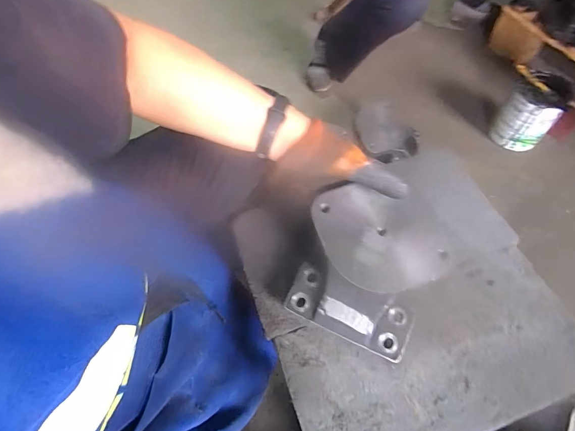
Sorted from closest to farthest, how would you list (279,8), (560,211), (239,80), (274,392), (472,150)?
(239,80) → (274,392) → (560,211) → (472,150) → (279,8)

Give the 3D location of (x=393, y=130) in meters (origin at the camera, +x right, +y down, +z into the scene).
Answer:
(0.275, -0.221, 0.888)

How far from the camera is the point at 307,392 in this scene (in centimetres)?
40.0

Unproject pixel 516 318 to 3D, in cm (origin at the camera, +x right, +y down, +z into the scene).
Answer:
(28.2, 12.7, 42.0)

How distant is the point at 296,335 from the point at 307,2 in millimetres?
1306

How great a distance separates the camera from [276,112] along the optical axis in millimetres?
363

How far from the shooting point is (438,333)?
16.36 inches

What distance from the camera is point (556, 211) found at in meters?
0.826

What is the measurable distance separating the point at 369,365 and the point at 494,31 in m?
1.133

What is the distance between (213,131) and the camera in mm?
369

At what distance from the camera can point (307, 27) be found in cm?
120.9

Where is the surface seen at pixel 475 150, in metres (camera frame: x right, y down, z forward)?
(0.505, -0.174, 0.917)

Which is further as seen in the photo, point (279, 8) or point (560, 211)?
point (279, 8)

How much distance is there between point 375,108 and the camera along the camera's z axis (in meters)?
0.917

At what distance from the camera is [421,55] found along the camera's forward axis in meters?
1.090

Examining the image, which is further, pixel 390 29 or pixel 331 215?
pixel 390 29

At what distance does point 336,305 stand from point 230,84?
0.268 m

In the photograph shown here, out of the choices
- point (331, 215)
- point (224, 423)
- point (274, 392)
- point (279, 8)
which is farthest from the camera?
point (279, 8)

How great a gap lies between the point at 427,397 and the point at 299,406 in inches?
5.69

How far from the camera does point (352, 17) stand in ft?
2.758

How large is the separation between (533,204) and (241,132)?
2.683 feet

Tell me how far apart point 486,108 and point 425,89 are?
18.5cm
